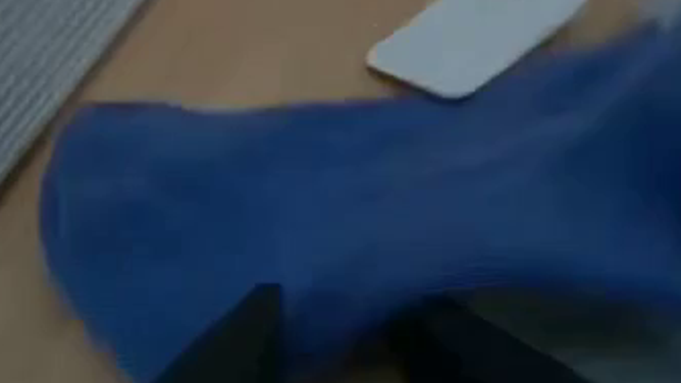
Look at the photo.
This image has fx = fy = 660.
hmm, the small blue fabric sock... left of my hand or right? Answer: Right
What depth does the camera see the small blue fabric sock at? Answer: 4.0 inches
